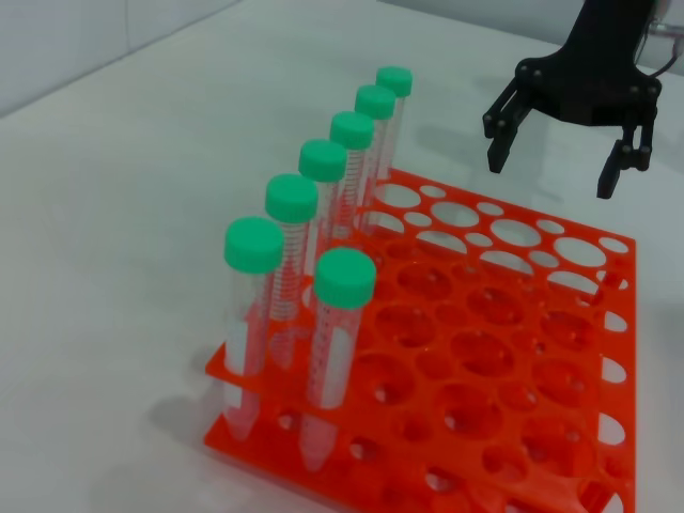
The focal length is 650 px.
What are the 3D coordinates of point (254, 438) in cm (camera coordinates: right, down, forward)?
(-3.5, 7.8, 28.4)

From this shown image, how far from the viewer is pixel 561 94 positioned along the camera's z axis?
0.436 metres

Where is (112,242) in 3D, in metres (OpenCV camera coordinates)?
(-0.134, -0.010, 0.395)

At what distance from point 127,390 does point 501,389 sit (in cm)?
17.2

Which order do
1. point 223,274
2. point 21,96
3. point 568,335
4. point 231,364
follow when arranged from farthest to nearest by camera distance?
point 21,96
point 223,274
point 568,335
point 231,364

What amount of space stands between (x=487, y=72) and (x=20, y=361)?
1.852 feet

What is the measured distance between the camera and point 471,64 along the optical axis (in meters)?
0.720

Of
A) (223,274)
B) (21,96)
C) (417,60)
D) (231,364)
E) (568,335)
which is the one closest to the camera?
(231,364)

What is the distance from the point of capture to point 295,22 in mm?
744

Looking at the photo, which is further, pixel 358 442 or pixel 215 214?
pixel 215 214

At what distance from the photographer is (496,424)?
0.845ft

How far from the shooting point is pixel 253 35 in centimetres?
69.3

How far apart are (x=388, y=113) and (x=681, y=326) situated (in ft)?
0.771

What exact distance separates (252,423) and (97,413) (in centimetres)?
7.4

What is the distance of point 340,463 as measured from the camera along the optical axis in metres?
0.279

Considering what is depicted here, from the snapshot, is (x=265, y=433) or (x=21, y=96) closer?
(x=265, y=433)

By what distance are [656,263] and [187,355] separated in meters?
0.331

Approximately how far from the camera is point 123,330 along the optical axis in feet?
1.119

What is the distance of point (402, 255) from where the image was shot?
1.113 ft

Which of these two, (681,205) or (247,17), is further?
(247,17)

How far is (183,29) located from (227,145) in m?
0.235

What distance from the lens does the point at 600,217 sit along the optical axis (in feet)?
1.644

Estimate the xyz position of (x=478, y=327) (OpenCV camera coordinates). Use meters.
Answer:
(0.065, 0.031, 0.297)
